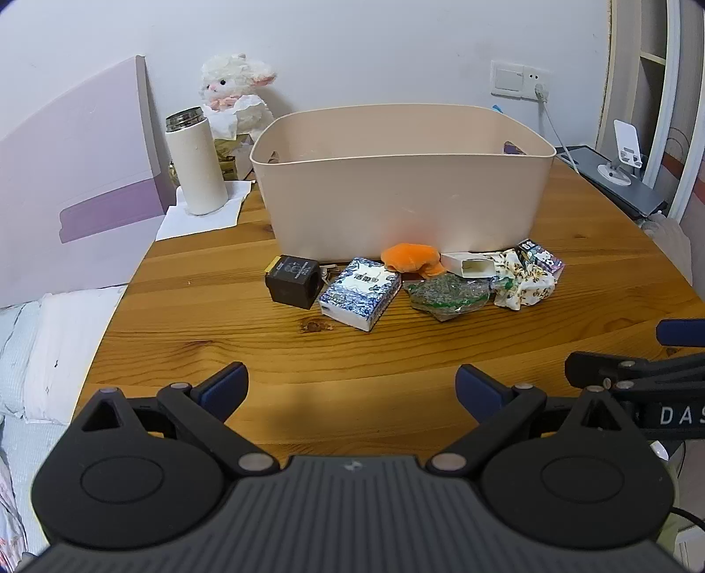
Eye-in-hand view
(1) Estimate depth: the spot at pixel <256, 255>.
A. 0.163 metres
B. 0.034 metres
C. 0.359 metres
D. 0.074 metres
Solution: C
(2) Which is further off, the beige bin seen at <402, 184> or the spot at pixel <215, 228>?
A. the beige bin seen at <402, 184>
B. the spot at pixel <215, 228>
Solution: B
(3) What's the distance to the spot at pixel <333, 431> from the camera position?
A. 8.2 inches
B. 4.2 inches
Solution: A
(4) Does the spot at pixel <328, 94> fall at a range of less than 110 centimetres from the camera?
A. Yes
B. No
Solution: A
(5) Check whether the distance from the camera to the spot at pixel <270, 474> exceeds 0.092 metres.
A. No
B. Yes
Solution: A
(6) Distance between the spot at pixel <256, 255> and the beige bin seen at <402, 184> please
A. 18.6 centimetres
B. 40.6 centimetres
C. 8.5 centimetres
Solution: A
